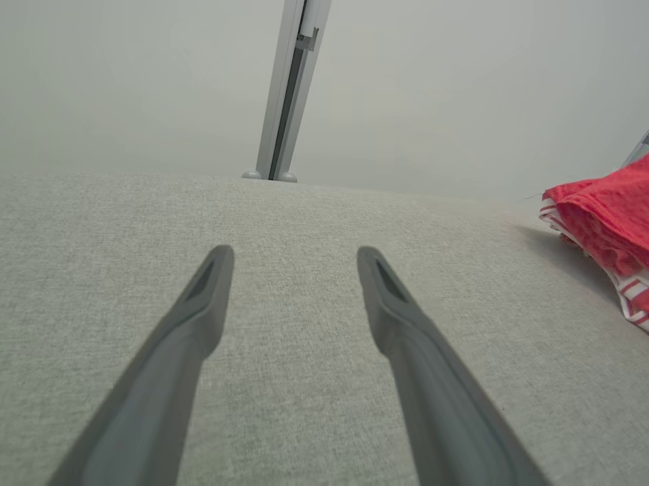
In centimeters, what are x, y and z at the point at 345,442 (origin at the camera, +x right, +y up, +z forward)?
(0.9, -8.6, 14.4)

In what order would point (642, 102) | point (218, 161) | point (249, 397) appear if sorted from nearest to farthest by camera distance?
point (249, 397)
point (218, 161)
point (642, 102)

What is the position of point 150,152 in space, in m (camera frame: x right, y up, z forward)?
(-0.303, 0.159, 0.555)

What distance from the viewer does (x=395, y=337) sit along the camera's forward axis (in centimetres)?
7.6

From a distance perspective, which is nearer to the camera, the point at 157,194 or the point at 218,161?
the point at 157,194

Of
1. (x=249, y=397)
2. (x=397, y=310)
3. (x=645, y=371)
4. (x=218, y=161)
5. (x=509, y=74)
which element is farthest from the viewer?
(x=509, y=74)

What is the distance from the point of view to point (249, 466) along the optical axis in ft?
0.42

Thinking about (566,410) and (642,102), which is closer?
(566,410)

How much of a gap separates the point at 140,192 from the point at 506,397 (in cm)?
30.0

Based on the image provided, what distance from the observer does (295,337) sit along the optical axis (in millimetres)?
181

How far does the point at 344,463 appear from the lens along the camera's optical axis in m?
0.14

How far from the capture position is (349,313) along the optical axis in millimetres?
206

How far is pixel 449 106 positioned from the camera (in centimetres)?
70.7

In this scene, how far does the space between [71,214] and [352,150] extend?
1.852 ft

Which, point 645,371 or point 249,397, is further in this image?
point 645,371

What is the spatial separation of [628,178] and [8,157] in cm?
83.0

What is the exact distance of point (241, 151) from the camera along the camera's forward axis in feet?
2.00

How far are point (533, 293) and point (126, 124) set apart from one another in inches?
23.64

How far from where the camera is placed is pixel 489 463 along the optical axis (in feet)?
0.17

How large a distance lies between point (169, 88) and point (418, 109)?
481mm

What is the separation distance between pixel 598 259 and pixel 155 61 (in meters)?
0.62

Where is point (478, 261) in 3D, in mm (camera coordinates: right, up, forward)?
(137, -16, 300)

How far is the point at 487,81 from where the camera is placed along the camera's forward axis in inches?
27.62
